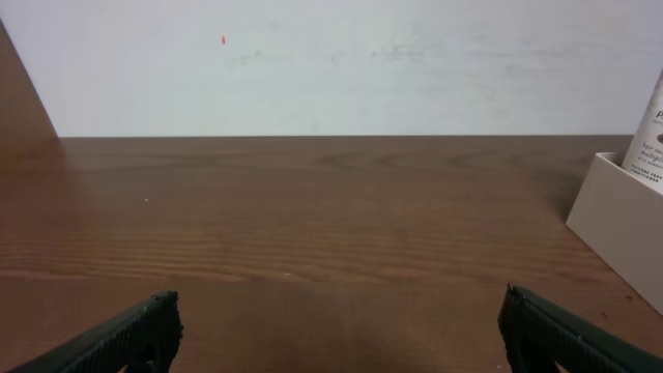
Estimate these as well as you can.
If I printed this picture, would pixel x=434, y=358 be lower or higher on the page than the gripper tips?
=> lower
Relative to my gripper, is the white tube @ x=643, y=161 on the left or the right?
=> right
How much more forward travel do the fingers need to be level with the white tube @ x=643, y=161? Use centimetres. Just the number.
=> 20.5
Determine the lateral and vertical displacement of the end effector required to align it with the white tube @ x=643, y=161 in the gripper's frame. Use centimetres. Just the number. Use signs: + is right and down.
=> 27.4, 3.7
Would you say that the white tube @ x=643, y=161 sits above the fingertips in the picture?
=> yes
